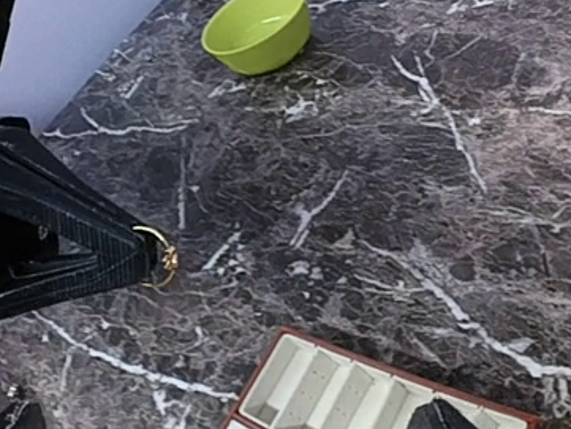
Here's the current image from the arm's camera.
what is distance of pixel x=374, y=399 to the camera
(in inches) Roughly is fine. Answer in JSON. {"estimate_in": 11}
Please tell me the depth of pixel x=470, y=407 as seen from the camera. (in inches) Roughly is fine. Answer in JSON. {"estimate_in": 10}
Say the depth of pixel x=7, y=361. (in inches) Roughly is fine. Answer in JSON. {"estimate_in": 17}
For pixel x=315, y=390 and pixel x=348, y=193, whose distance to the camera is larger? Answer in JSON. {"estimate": "pixel x=348, y=193"}
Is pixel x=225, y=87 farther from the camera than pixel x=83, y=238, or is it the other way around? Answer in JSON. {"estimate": "pixel x=225, y=87"}
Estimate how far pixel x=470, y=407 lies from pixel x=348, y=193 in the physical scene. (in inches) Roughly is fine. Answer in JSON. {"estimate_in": 7}
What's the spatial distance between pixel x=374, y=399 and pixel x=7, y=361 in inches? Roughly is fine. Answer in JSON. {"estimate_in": 13}
